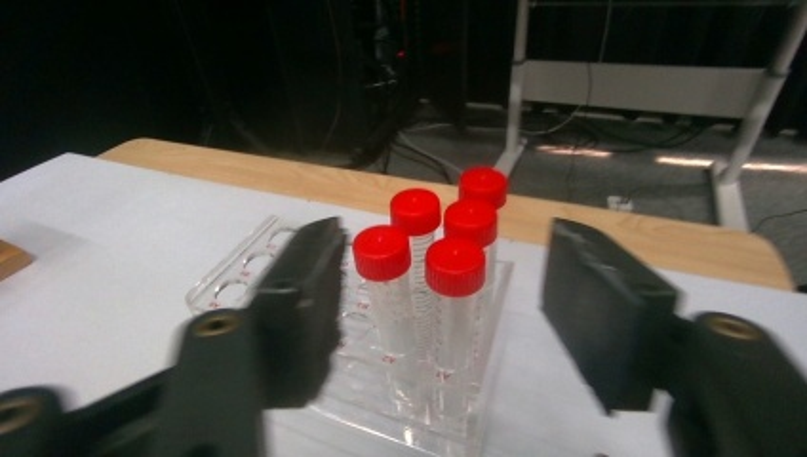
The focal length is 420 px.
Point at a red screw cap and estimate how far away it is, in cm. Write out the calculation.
Position in the image: (415, 202)
Endpoints: (391, 212), (440, 212)
Size in the image = 440 - 391 = 49 px
True size ≈ 2.0 cm
Depth = focal length · true size / size in the image = 420 · 2.0 / 49 = 17.1 cm
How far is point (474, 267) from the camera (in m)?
0.136
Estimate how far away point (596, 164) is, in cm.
162.6
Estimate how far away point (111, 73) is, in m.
1.243
